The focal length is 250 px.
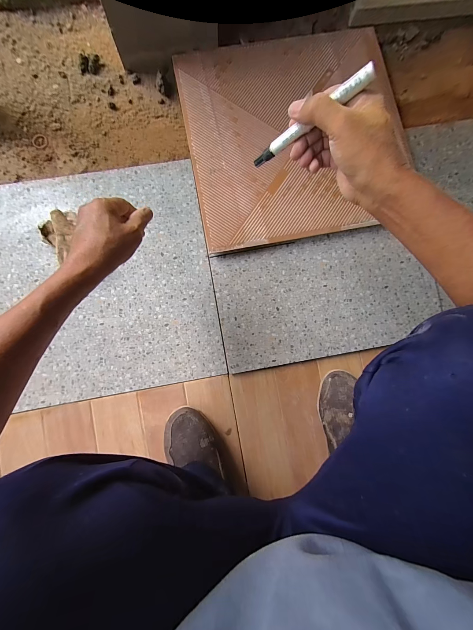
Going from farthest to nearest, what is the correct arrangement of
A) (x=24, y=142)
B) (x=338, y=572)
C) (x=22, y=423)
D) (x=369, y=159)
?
(x=24, y=142) → (x=22, y=423) → (x=369, y=159) → (x=338, y=572)

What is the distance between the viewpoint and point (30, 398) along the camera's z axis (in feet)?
1.75

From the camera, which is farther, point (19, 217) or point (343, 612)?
point (19, 217)

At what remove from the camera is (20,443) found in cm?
52.5

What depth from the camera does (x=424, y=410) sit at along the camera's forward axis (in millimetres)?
202

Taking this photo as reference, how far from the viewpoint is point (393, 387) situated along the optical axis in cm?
22.8

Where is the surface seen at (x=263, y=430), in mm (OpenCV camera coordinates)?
(59, 252, 553)

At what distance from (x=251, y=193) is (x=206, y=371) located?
40.4 cm

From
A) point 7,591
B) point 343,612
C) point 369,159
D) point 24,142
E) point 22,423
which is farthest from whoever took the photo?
point 24,142

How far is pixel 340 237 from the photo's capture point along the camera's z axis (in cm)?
57.0

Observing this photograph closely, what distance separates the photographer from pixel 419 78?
63.2cm

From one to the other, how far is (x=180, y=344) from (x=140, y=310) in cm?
11.4

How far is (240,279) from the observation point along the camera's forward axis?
1.837 feet

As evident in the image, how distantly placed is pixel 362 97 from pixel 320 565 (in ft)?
1.42

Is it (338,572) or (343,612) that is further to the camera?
(338,572)

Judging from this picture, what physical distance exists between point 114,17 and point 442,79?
0.77m

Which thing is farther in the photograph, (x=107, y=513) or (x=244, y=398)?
(x=244, y=398)

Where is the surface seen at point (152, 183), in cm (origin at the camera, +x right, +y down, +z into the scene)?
(-19.0, -29.8, 57.5)

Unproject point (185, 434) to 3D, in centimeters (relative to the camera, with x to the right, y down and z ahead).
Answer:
(-10.2, 23.8, 50.6)

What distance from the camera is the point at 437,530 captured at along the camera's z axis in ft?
0.73

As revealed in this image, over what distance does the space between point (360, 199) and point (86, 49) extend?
79.5cm

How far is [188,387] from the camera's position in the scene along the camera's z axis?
1.808 ft

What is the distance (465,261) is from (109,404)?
0.62 meters
